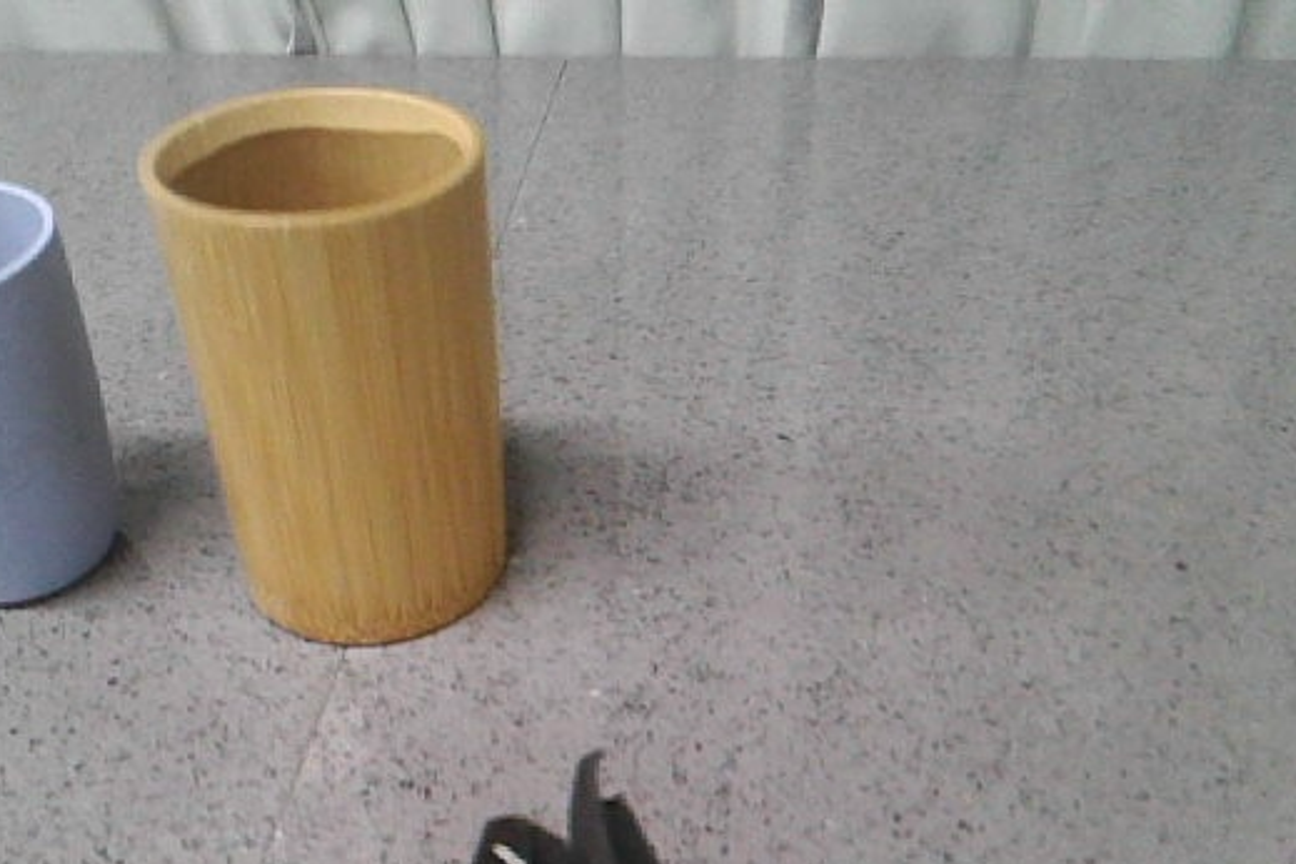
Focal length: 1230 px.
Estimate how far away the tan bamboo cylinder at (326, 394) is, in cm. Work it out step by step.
Actual span ≈ 14.8 cm
Opposite edges: (307, 91), (342, 642)
Apparent span = √((342 - 307)² + (642 - 91)²) = 552 px
Distance = focal length · actual span / apparent span = 1230 · 14.8 / 552 = 33.0 cm
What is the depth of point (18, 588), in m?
0.366
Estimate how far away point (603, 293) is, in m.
0.501
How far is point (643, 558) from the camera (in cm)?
37.5
